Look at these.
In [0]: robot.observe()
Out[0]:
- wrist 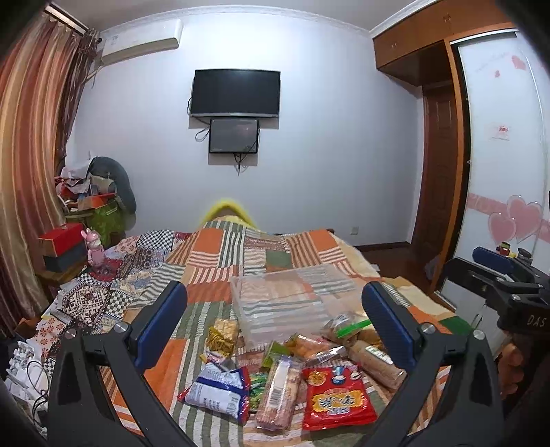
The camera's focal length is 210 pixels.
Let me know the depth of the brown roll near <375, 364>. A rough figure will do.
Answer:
9 inches.
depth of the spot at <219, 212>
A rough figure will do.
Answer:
70 inches.
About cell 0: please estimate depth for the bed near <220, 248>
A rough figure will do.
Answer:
34 inches.
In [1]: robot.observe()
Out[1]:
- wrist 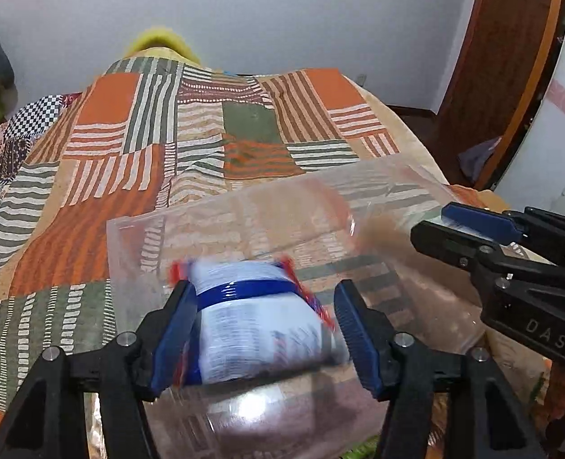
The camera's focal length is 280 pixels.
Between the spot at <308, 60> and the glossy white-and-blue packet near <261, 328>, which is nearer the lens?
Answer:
The glossy white-and-blue packet near <261, 328>.
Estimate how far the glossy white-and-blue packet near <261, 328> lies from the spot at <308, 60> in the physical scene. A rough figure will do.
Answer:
66 inches.
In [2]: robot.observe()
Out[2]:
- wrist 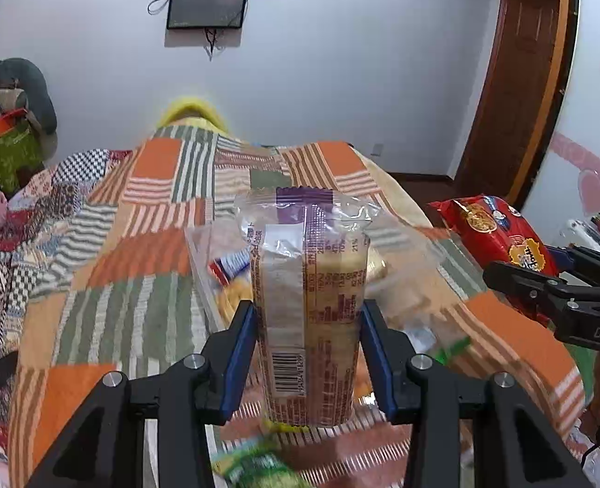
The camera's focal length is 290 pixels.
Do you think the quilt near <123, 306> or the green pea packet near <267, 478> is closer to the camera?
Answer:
The green pea packet.
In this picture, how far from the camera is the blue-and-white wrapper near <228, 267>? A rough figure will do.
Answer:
12 inches.
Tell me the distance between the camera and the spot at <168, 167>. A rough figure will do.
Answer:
26 inches.
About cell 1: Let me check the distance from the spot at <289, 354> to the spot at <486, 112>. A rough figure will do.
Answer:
84 inches.
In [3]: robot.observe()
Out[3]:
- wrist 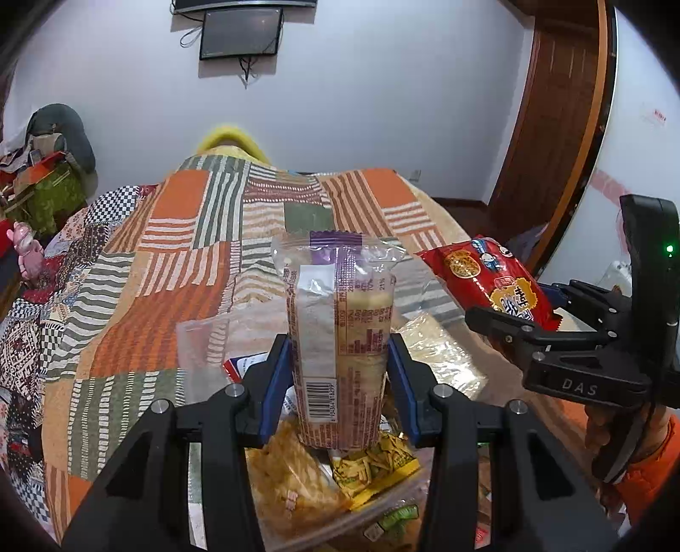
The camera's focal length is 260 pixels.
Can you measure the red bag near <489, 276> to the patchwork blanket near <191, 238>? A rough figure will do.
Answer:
19 inches.
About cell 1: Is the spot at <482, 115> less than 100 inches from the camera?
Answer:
Yep.
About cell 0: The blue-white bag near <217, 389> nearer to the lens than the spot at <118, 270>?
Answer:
Yep.
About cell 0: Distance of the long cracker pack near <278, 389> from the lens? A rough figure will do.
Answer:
8 inches.
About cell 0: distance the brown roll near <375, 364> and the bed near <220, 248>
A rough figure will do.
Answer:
30 inches.
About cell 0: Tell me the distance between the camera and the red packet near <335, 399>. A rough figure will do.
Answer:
7 inches.
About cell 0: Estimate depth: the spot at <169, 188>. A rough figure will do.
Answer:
65 inches.
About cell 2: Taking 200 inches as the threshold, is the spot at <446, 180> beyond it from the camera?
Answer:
Nope.
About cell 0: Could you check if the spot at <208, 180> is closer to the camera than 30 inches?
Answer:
Nope.
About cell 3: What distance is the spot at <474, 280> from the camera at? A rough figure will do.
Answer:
6 inches.
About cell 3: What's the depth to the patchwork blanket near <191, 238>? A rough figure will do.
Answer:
18 inches.
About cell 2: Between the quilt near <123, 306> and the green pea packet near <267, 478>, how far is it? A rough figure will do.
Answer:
10 inches.
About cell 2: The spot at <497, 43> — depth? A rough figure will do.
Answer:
55 inches.
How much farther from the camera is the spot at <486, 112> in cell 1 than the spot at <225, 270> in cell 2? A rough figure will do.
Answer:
45 inches.
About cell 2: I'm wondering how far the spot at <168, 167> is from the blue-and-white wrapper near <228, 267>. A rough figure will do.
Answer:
19 inches.
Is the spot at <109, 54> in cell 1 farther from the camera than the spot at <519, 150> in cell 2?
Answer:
Nope.
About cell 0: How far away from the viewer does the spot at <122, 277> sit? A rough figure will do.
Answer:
30 inches.
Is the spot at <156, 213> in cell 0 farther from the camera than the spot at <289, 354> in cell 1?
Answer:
Yep.
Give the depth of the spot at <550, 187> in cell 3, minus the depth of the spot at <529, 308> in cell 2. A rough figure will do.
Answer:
49 inches.
